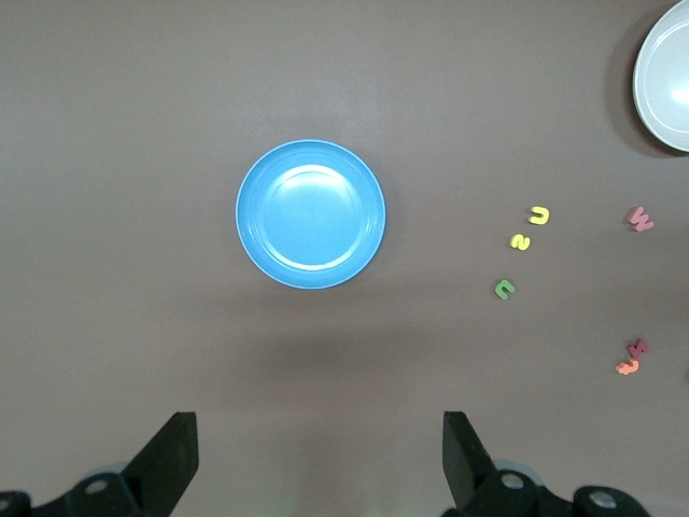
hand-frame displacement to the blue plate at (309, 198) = 1.7 inches to the left, 4.5 inches up, 16.2 inches forward
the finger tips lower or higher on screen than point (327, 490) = higher
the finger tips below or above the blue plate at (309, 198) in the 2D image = below
